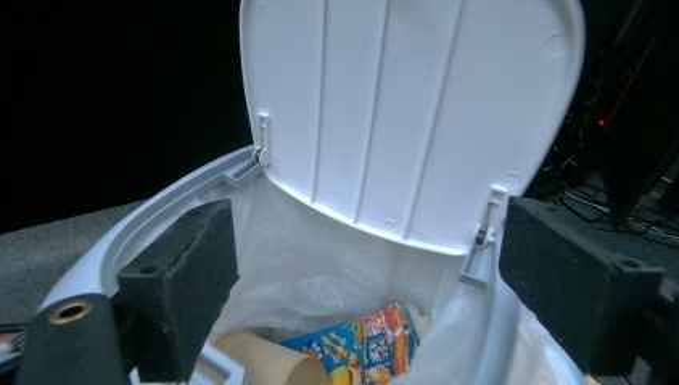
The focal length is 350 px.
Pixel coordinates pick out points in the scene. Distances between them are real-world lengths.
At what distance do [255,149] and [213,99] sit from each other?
1368 millimetres

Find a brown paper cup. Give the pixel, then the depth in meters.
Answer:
[272, 361], 0.254 meters

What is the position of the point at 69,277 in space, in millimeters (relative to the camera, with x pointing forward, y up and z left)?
(148, -36, 115)

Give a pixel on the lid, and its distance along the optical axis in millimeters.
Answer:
(409, 111), 176 millimeters

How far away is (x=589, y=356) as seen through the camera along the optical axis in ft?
0.22

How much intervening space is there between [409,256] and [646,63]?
1.92 meters

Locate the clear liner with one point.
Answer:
(320, 264)

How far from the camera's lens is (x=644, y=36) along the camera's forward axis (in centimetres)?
152.1

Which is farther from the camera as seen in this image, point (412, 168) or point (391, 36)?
point (412, 168)

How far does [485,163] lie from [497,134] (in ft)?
0.05

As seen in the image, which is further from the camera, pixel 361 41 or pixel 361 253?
pixel 361 253

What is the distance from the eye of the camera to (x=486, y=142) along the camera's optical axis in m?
0.16

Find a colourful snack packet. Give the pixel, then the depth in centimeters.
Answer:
[369, 340], 28.1 centimeters

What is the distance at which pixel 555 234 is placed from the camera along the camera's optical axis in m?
0.08

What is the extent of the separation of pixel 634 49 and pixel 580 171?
1.909 feet

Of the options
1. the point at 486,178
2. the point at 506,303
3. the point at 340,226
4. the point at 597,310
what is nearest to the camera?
the point at 597,310

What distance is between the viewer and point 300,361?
0.26m

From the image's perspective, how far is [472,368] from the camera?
0.437 ft

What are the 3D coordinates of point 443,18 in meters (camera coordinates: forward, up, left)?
(0.148, 0.074, -0.044)

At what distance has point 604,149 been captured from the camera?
1.74 metres

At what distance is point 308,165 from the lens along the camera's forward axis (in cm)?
22.2
